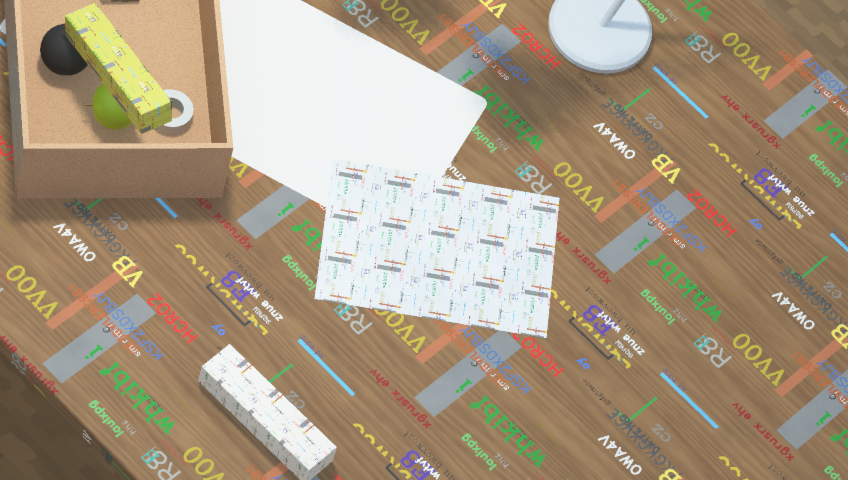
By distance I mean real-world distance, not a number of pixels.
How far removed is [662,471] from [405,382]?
33.8cm

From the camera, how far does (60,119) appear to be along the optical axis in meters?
4.781

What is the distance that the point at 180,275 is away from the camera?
4699mm

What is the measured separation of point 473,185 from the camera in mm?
4839

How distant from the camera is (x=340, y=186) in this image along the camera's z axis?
4804 mm

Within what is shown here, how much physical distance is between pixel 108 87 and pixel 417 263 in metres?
0.449

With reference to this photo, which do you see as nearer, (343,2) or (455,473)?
(455,473)

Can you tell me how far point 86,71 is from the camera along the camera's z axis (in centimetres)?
482.4

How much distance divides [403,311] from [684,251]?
1.269 feet

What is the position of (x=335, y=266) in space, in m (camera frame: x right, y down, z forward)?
(-0.112, 0.033, 4.743)

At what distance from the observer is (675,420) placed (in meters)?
4.714

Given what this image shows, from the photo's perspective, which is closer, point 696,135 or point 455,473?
point 455,473

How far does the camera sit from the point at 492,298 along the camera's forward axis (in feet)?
15.611

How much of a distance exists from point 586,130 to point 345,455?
59.3 cm

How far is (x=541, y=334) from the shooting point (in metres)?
4.744

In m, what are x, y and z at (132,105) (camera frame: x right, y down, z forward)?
(-0.360, -0.166, 4.653)
